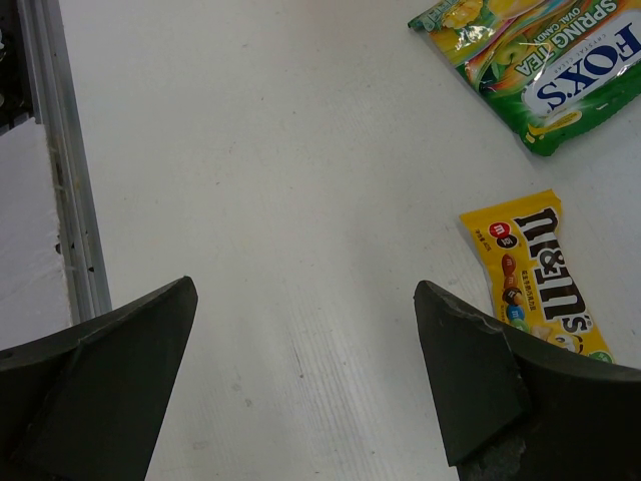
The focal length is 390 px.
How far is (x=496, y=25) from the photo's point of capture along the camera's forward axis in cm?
28.8

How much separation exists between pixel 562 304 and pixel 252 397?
22.7 cm

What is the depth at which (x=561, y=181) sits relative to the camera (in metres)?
0.276

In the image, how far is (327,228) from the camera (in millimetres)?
318

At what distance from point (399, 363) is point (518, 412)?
213mm

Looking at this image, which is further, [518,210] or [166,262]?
[166,262]

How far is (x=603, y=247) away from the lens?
26.0cm

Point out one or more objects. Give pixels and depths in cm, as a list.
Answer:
- packet [538,276]: 24.6 cm
- metal rail [60,160]: 42.2 cm

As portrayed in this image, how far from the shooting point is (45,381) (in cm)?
6.9

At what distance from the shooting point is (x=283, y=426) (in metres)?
0.292

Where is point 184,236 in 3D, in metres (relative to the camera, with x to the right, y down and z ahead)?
(-0.123, -0.009, 0.354)

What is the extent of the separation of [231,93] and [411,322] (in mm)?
269

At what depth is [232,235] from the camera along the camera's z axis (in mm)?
341

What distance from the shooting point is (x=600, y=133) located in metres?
0.276

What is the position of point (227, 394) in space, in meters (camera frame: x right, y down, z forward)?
(-0.074, 0.117, 0.310)

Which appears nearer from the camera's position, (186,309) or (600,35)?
(186,309)

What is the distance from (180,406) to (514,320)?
0.859ft

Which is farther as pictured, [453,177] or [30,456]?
[453,177]
